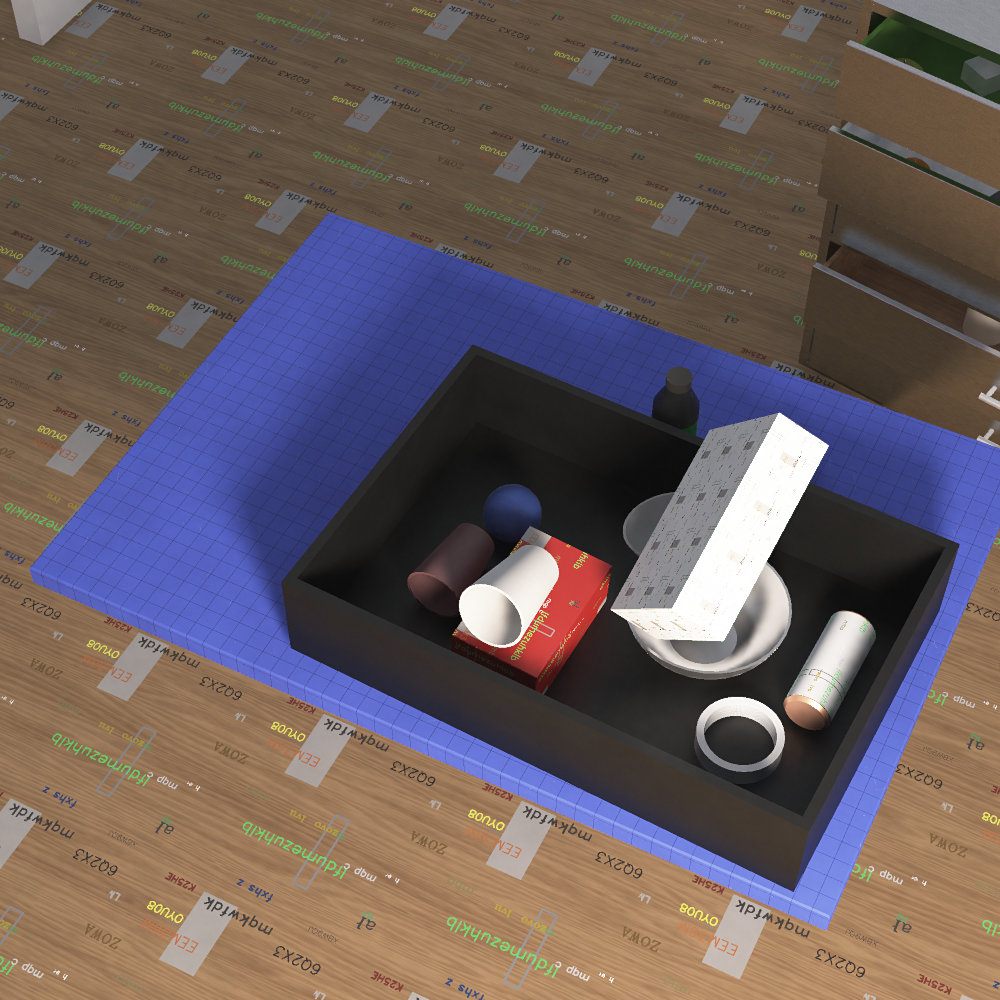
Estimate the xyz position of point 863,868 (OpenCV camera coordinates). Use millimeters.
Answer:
(526, 533, 2721)

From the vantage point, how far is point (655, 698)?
6.618 feet

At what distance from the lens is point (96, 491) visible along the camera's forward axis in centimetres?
220.4

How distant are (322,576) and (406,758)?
0.86 metres

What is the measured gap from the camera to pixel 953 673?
2940 millimetres

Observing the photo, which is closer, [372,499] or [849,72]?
[372,499]

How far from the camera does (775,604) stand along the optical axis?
2.05m

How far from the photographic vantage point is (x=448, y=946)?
8.664 feet

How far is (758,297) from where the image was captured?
3476 mm

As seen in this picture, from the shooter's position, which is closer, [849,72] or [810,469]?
[810,469]

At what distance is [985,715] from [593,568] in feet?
3.59

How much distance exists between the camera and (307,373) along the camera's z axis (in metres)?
2.33

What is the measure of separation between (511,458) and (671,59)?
1.94 m

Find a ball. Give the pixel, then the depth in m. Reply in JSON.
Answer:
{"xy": [511, 512], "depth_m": 2.105}

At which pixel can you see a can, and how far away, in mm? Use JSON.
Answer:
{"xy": [830, 670], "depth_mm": 1977}

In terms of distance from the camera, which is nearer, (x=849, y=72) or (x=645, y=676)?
(x=645, y=676)

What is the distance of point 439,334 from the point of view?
237.1 cm

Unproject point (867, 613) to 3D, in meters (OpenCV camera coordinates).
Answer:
(0.408, 0.126, 2.090)

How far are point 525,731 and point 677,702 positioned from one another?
0.616 ft
